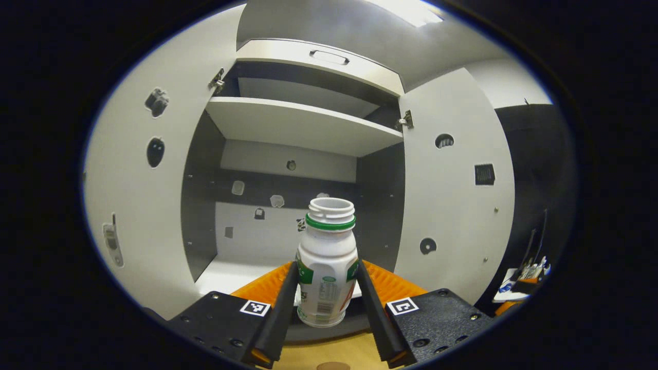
**Question:** Distance of the surface at 206,117 from the lens?
**Answer:** About 0.256 m.

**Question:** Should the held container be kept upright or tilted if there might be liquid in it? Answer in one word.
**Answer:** Upright

**Question:** Guess how far the white bottle @ 327,256 is from the lens.
**Answer:** About 0.105 m.

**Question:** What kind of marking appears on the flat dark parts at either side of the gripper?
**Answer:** Each one carries a square black-and-white marker.

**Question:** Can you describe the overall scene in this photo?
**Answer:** A gripper holds an open white bottle in front of a cabinet with its doors open. The cabinet has white doors, a dark interior and a pale shelf, with various stickers or patches on its surfaces. A fisheye lens leaves the edges of the picture black.

